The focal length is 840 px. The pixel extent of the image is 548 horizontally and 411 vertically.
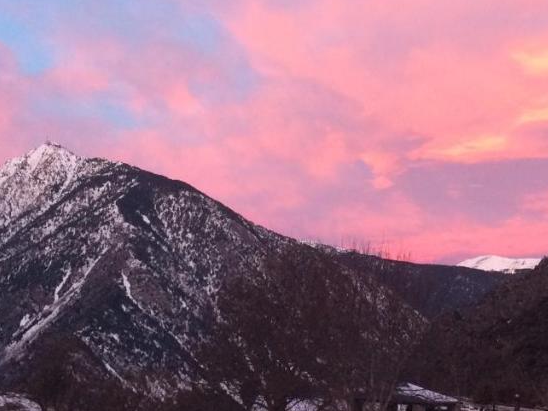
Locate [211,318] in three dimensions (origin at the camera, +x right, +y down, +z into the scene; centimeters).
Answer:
(-291, 540, 4031)

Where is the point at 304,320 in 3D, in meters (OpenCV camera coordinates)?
(1.34, 4.91, 35.67)

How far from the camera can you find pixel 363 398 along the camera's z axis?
38149 mm

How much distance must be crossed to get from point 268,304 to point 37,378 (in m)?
14.5

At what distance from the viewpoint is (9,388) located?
64902 millimetres

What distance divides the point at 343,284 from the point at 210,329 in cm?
682

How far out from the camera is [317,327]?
35182mm

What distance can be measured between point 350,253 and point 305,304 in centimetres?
393

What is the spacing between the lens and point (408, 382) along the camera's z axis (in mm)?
43374

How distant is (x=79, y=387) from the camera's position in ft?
142

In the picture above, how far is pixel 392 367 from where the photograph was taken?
115 feet

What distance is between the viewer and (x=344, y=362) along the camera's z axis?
1362 inches

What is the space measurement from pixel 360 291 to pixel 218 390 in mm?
7637

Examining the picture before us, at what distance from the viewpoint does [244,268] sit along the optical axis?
1803 inches

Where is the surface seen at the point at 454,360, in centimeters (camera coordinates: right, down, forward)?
(1519, 1305, 6932)

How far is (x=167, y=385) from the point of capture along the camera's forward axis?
52.2 meters
